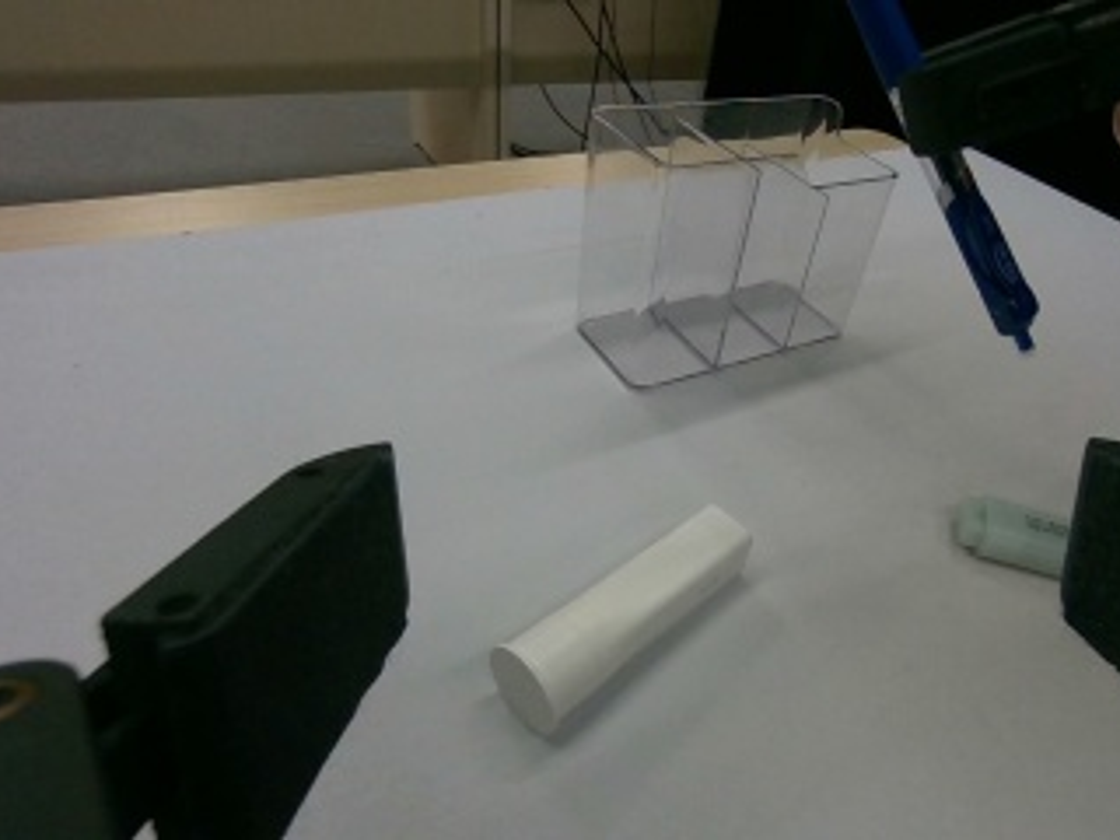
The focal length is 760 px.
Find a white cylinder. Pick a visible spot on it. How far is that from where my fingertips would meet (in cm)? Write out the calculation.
Where the fingertips would meet: at (740, 471), depth ~ 11.4 cm
White cylinder: at (624, 617), depth ~ 21.5 cm
Ahead = object depth - fingertip depth = 21.5 - 11.4 = 10.1 cm
Right of the fingertips ~ -2.4 cm
Down from the fingertips ~ 4.8 cm
Straight-line distance = sqrt(ahead**2 + right**2 + down**2) = sqrt(10.1**2 + (-2.4)**2 + 4.8**2) = 11.4 cm
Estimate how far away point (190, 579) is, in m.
0.063
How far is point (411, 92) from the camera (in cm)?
211.0
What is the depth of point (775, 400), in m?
0.340
